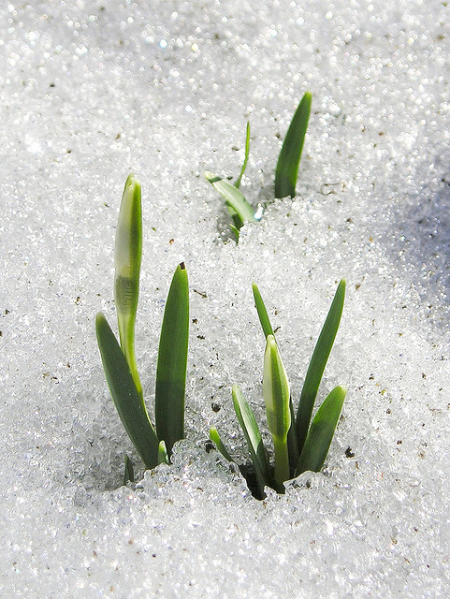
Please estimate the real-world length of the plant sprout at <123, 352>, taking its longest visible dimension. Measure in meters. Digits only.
0.080
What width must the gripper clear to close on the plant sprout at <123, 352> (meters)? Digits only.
0.024
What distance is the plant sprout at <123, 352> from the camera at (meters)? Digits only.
0.292
